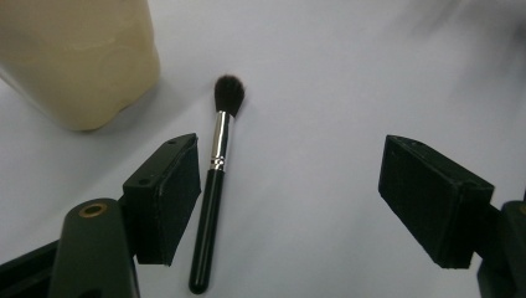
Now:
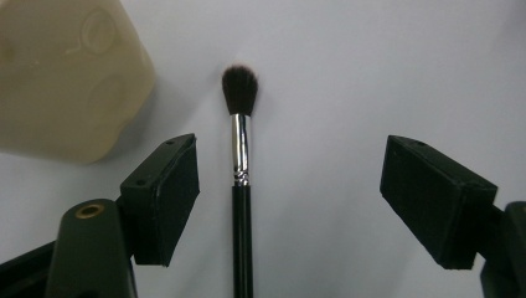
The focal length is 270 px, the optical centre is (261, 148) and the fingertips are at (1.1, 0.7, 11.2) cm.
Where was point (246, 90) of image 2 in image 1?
[234, 95]
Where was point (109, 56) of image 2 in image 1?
[128, 31]
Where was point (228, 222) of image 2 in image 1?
[198, 203]
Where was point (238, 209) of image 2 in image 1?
[209, 190]
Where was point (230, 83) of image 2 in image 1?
[221, 89]
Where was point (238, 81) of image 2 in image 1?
[228, 87]
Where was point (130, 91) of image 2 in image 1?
[136, 72]
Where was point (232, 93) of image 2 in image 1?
[221, 95]
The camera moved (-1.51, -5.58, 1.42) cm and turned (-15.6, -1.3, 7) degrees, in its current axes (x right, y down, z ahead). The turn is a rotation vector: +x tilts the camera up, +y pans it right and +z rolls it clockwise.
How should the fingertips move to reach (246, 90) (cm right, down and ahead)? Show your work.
In image 1: (234, 95)
Lens distortion: small
Without the rotation = (234, 95) rotated by (15.6, 1.3, -7) degrees = (226, 16)
Parallax in y = 16 - 90 = -74 px
Pixels from centre = 16 - 148 = -132 px
Depth = (focal length × move down - pixels from centre × move ahead) / parallax = (270 × (-5.58) - (-132) × 1.42) / (-74) = (-1506.6 - (-187.44)) / (-74) = -1319.16 / (-74) = 17.8 cm
Right of the camera = (x - centre x) × depth / focal length = (246 - 261) × 17.8 / 270 = -1.0 cm
Down from the camera = (y - centre y) × depth / focal length = (90 - 148) × 17.8 / 270 = -3.8 cm
From the fingertips = (right, down, depth) - fingertips = (-1.0, -3.8, 17.8) - (1.1, 0.7, 11.2) = (-2.1, -4.5, 6.6) cm
Between the fingers? no
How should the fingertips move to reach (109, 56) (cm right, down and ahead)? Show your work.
In image 1: (128, 31)
Lens distortion: small
Without the rotation = (128, 31) rotated by (15.6, 1.3, -7) degrees = (94, -47)
Parallax in y = -47 - 56 = -103 px
Pixels from centre = -47 - 148 = -195 px
Depth = (focal length × move down - pixels from centre × move ahead) / parallax = (270 × (-5.58) - (-195) × 1.42) / (-103) = (-1506.6 - (-276.9)) / (-103) = -1229.7 / (-103) = 11.9 cm
Right of the camera = (x - centre x) × depth / focal length = (109 - 261) × 11.9 / 270 = -6.7 cm
Down from the camera = (y - centre y) × depth / focal length = (56 - 148) × 11.9 / 270 = -4.1 cm
From the fingertips = (right, down, depth) - fingertips = (-6.7, -4.1, 11.9) - (1.1, 0.7, 11.2) = (-7.8, -4.8, 0.7) cm
Between the fingers? no
